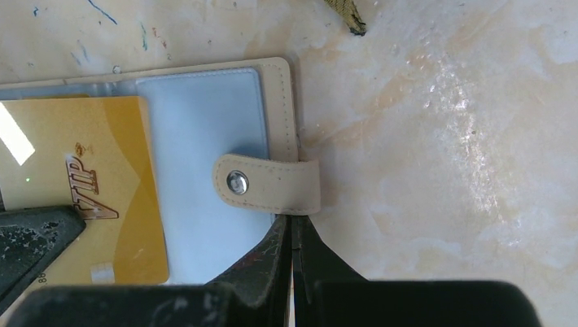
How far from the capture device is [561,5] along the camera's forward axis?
0.392ft

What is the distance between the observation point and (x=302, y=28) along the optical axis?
0.455ft

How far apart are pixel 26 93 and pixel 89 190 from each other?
0.059 metres

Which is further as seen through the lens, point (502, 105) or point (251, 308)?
point (502, 105)

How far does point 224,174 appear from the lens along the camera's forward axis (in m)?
0.146

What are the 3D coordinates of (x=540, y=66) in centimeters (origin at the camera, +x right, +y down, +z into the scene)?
(9.2, -3.6, 12.4)

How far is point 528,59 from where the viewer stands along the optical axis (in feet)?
0.409

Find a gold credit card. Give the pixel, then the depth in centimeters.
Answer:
[81,176], 15.3 centimeters

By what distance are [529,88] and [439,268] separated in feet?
0.261

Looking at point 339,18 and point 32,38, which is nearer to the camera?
point 339,18

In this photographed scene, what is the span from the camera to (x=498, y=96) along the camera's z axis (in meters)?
0.129

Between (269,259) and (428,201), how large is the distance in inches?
3.16

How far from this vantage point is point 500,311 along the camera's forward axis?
3.1 cm

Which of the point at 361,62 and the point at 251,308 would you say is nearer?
the point at 251,308

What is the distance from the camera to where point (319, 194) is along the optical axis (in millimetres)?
142

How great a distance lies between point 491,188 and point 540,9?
6.7 cm

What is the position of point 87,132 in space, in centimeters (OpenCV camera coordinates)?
(-8.5, -1.3, 15.2)

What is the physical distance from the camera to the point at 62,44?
16.1cm
